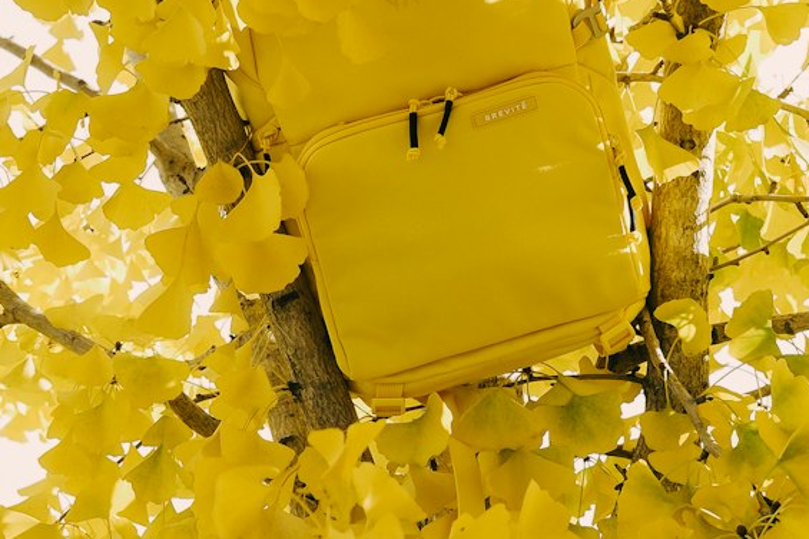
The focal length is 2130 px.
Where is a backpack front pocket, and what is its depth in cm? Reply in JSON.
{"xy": [468, 228], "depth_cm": 164.5}
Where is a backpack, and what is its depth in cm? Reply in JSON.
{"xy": [456, 125], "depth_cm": 163.7}
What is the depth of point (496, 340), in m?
1.67
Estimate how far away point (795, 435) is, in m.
1.46
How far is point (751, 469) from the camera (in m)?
1.51
